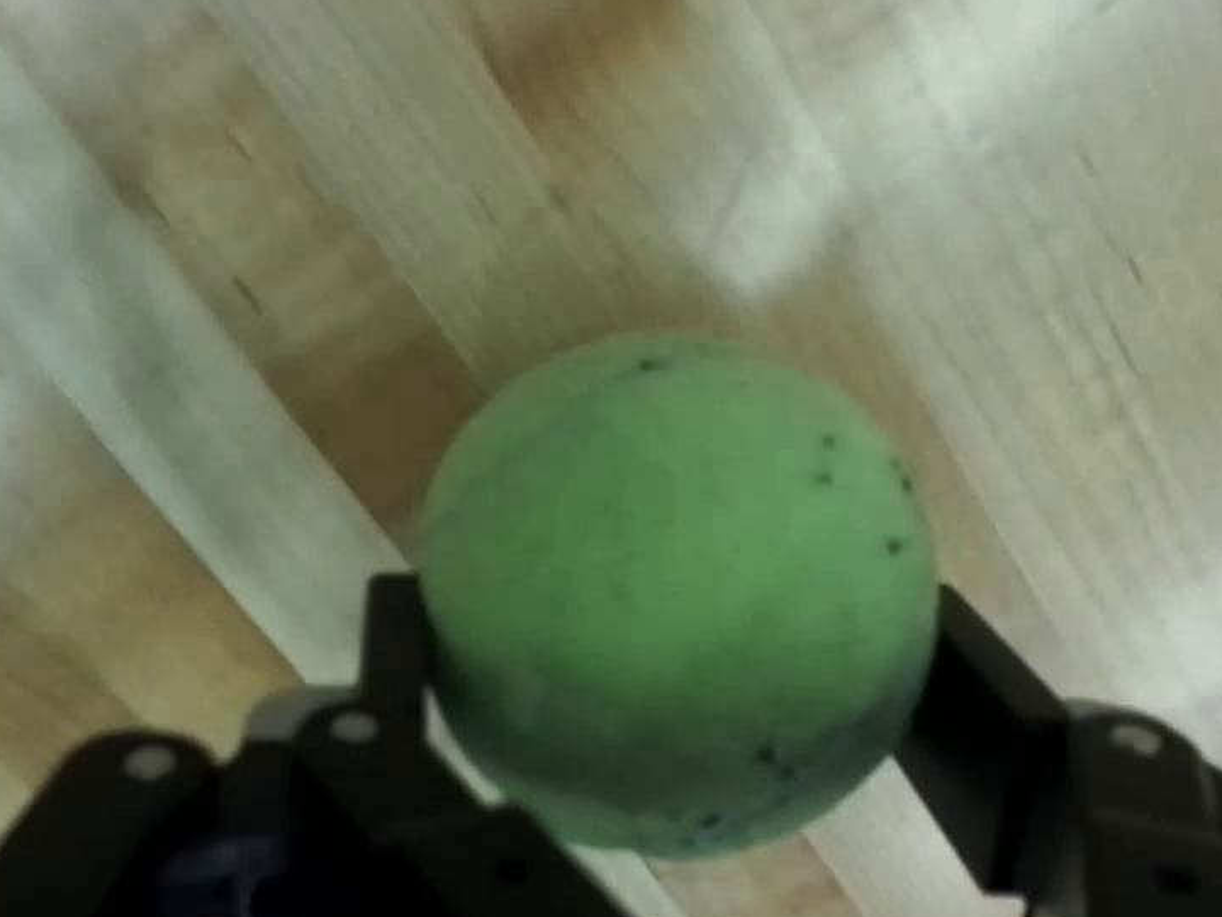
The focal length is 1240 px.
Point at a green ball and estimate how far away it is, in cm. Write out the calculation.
Location: (679, 576)
Opposite edges: (640, 339), (721, 851)
Size in pixels = √((721 − 640)² + (851 − 339)²) = 518 px
True size ≈ 6.3 cm
Depth = focal length × true size / size in pixels = 1240 × 6.3 / 518 = 15.1 cm
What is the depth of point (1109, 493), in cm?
19.4
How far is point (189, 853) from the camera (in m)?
0.107
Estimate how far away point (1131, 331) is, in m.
0.184
